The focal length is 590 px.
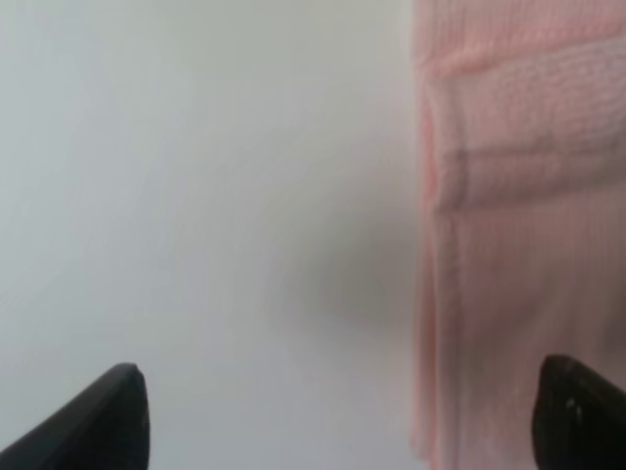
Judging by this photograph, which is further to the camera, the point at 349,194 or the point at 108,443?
the point at 349,194

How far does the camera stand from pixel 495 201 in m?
0.147

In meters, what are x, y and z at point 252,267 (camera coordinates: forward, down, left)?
(0.160, 0.009, 0.016)

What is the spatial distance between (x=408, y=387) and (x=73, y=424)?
0.104 meters

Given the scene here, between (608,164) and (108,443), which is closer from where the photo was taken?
(108,443)

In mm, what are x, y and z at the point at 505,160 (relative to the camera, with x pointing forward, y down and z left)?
(142, -17, -46)

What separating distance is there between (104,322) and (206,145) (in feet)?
0.199

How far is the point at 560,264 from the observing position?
150 mm

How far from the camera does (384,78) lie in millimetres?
140

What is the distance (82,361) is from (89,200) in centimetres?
5.0

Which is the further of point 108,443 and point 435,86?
point 435,86

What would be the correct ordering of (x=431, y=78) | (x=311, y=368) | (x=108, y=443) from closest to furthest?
(x=108, y=443) → (x=431, y=78) → (x=311, y=368)

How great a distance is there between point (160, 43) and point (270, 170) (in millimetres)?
39

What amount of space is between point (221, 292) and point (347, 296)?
3.5 centimetres

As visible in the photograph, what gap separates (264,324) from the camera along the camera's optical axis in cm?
16.5

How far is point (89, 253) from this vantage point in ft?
0.533

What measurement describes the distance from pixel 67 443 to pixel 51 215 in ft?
0.307

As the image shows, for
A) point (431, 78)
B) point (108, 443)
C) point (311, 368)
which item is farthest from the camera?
point (311, 368)

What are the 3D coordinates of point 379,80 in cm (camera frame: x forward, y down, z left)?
(14.0, -3.6, -1.6)

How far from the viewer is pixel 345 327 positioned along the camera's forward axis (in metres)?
0.163

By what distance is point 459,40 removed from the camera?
0.445 feet

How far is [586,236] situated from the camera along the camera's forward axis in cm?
14.8

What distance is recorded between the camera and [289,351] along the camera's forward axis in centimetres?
16.7
